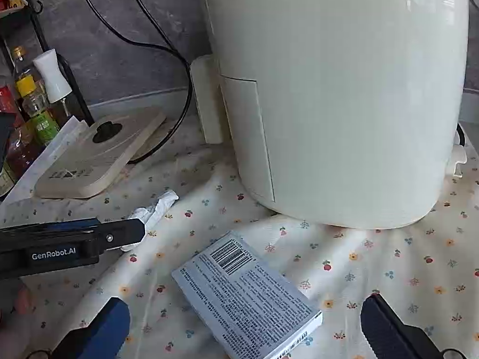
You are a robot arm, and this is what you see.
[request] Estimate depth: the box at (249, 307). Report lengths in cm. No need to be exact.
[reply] 19 cm.
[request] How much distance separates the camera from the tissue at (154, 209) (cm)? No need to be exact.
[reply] 26 cm.
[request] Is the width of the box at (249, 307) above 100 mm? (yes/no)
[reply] No.
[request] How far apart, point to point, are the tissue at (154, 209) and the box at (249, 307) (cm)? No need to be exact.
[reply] 13 cm.
